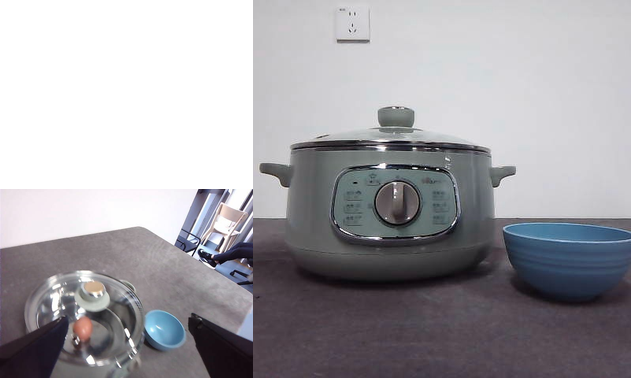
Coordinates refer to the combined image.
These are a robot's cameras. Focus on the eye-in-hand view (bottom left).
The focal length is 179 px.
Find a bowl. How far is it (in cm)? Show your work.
Position in the image: (164, 330)
Edges: (165, 311), (165, 351)
Size in pixels = 351 - 311 = 40 px
True size ~ 11.7 cm
Depth = focal length * true size / size in pixels = 179 * 11.7 / 40 = 52.4 cm
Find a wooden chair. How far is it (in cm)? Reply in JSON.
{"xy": [227, 218], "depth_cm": 270.1}
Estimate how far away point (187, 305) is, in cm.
68.7
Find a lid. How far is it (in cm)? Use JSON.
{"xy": [55, 303], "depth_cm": 41.7}
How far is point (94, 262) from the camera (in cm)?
76.3
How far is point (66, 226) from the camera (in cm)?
84.3
